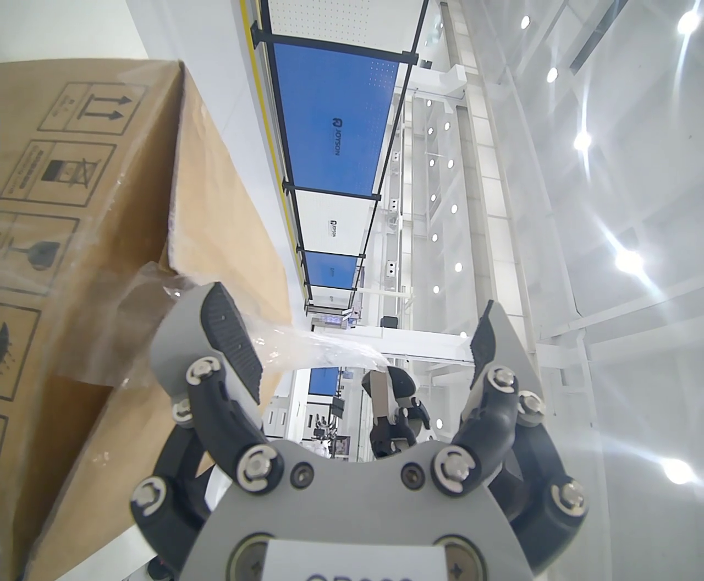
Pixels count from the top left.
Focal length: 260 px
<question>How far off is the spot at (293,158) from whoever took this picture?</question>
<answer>2748 mm</answer>
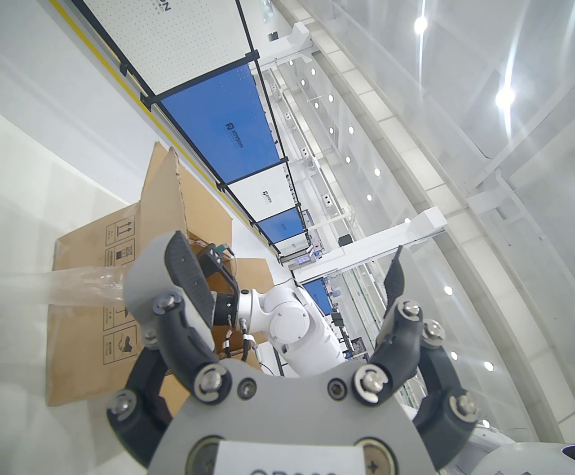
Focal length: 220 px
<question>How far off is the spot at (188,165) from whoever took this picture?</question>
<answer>2521 mm</answer>
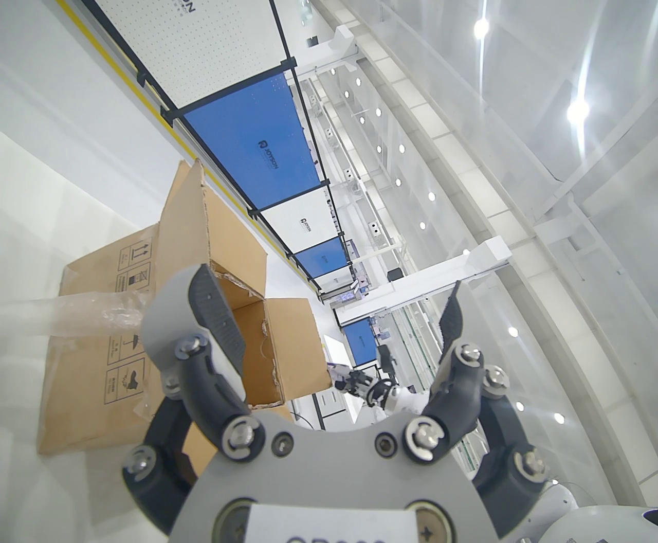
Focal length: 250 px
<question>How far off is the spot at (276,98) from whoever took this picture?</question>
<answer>2194 mm</answer>
